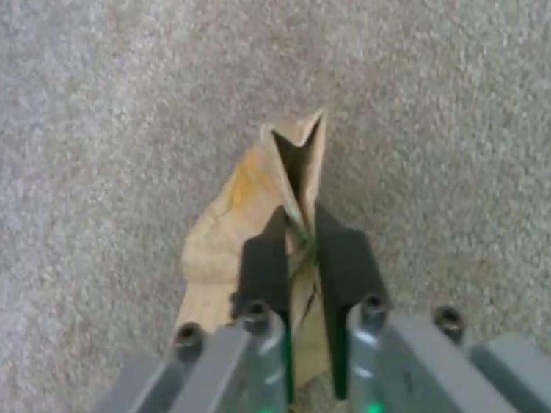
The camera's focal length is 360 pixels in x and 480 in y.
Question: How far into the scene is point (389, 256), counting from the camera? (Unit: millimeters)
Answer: About 159 mm

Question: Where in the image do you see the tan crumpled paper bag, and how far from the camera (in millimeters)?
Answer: (243, 215), 145 mm

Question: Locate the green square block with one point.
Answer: Not found

